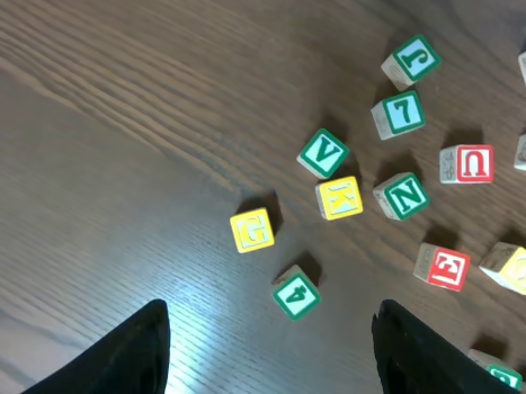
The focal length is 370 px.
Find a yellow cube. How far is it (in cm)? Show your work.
Pixel: (251, 230)
Endpoints: (247, 211), (257, 249)
Size in pixels = sqrt((257 - 247)**2 + (249 - 211)**2) = 39 px
Actual size ~ 3.2 cm
Distance from the camera = focal length * actual size / size in pixels = 370 * 3.2 / 39 = 30.4 cm
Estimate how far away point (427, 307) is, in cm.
32.4
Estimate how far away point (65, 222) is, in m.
0.324
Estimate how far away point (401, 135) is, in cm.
32.4
